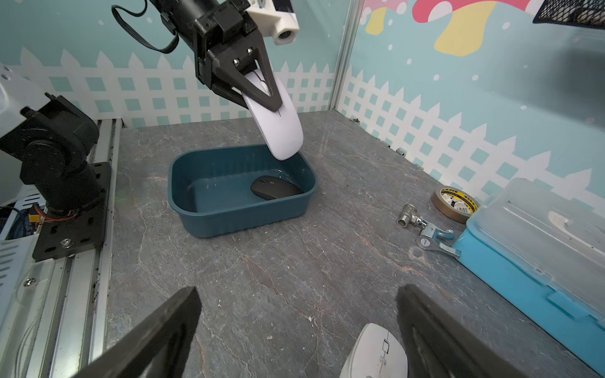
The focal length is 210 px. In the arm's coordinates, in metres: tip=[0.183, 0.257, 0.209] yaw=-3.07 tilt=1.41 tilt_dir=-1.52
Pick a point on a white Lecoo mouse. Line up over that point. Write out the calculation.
White Lecoo mouse: at (278, 123)
Spot straight below the gripper: below the picture
Offset right in the picture ≈ -0.027 m
Offset up in the picture ≈ 0.209 m
Picture right, in the arm's axes = (cos(yaw), sin(yaw)) = (cos(-3.07), sin(-3.07)) = (-0.997, -0.072)
Picture up, in the arm's axes = (-sin(yaw), cos(yaw)) = (0.072, -0.997)
Move = offset right * picture right + offset up * picture up = -0.027 * (-0.997, -0.072) + 0.209 * (0.072, -0.997) = (0.042, -0.206) m
Goal = tip + move = (0.183, 0.257) + (0.042, -0.206) = (0.225, 0.051) m
Length of the move = sqrt(0.042^2 + (-0.206)^2) = 0.210 m
Lined up already (within 0.02 m)? 0.210 >= 0.02, so no
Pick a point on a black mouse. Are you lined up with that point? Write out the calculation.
Black mouse: at (272, 188)
Spot straight below the gripper: below the picture
Offset right in the picture ≈ -0.032 m
Offset up in the picture ≈ 0.286 m
Picture right, in the arm's axes = (cos(yaw), sin(yaw)) = (cos(-3.07), sin(-3.07)) = (-0.997, -0.072)
Picture up, in the arm's axes = (-sin(yaw), cos(yaw)) = (0.072, -0.997)
Move = offset right * picture right + offset up * picture up = -0.032 * (-0.997, -0.072) + 0.286 * (0.072, -0.997) = (0.052, -0.283) m
Goal = tip + move = (0.183, 0.257) + (0.052, -0.283) = (0.235, -0.026) m
Length of the move = sqrt(0.052^2 + (-0.283)^2) = 0.288 m
Lined up (within 0.02 m)? 0.288 >= 0.02, so no
